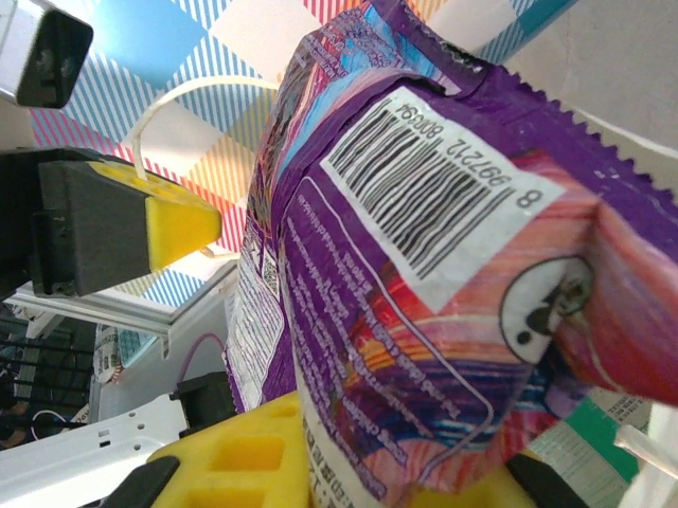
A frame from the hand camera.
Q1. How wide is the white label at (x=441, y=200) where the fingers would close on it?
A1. about 18 millimetres

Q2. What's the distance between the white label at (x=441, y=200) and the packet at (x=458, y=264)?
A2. about 9 millimetres

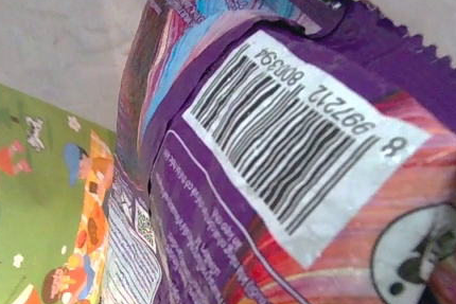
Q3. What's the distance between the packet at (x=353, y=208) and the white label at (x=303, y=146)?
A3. about 11 millimetres

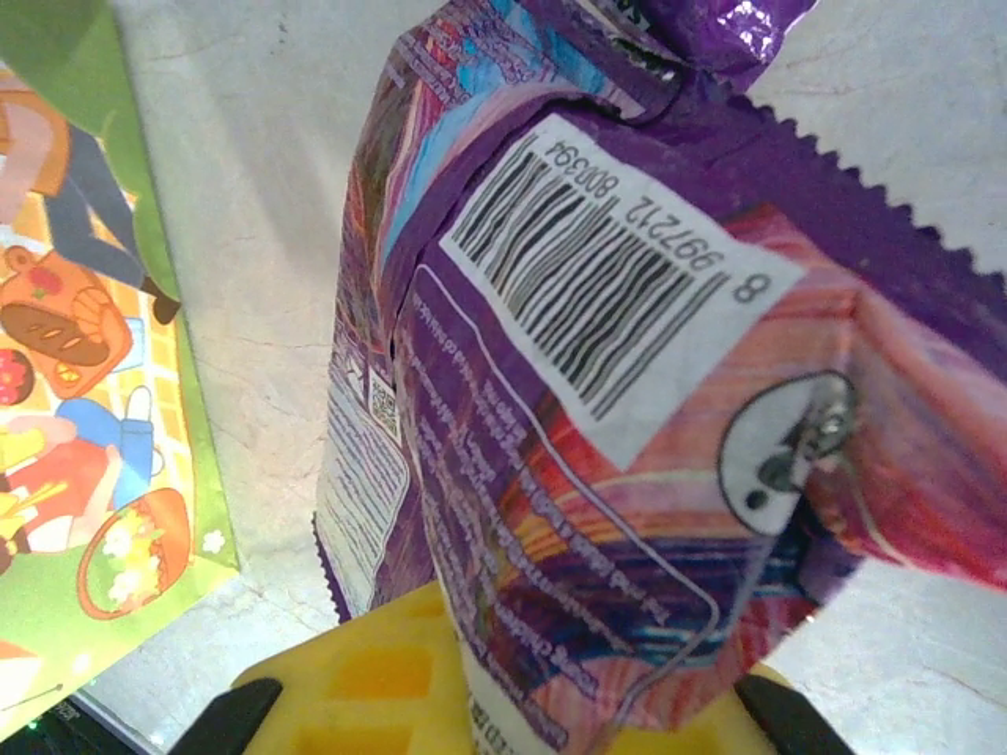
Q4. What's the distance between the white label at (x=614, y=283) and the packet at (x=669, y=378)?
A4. about 10 millimetres

